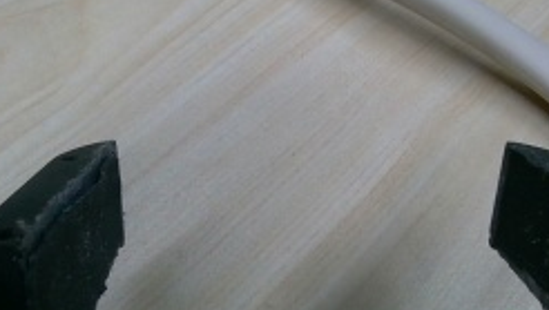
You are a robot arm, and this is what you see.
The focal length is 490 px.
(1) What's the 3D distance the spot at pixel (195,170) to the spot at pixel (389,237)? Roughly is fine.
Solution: 6 cm
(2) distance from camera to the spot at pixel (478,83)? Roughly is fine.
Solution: 16 cm
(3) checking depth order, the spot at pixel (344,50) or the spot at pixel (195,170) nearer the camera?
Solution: the spot at pixel (195,170)
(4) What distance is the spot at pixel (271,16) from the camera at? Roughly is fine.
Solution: 16 cm
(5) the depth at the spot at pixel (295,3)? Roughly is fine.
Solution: 17 cm
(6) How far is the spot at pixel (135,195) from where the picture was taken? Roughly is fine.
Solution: 13 cm
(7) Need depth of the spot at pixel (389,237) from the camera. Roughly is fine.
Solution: 13 cm
